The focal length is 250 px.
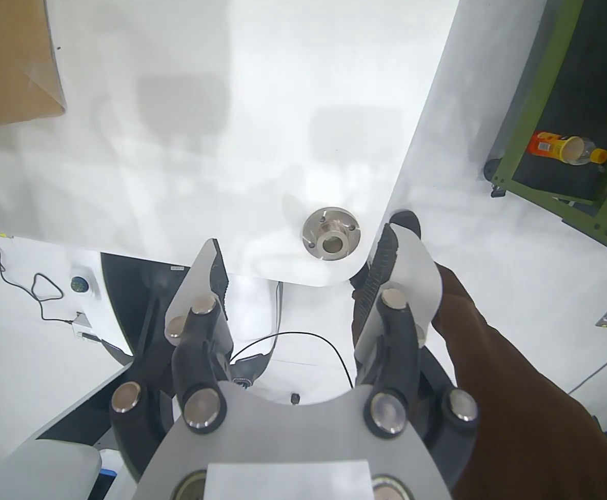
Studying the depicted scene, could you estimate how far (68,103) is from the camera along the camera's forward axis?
0.600ft

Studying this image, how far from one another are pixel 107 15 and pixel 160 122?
0.258ft

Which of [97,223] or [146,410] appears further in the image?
[97,223]

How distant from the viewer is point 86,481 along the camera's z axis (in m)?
0.318

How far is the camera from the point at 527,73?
665mm

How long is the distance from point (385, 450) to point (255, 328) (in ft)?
2.327

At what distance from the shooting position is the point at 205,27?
0.155 m

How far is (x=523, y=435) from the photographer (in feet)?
1.098

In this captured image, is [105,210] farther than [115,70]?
Yes

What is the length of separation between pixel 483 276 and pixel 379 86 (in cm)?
114.0

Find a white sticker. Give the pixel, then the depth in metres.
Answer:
[290, 487], 0.045 metres

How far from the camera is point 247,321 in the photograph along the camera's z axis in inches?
27.44

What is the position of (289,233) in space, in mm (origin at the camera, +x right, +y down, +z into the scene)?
(-15, -17, 247)

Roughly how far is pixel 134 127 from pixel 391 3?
216 mm

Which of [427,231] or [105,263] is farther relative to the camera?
[427,231]

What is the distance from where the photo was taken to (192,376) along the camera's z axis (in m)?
0.065

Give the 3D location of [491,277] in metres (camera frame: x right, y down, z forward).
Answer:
(0.816, 0.122, 1.033)

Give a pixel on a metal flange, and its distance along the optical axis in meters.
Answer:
(331,234), 0.223 meters

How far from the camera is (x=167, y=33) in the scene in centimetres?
15.7
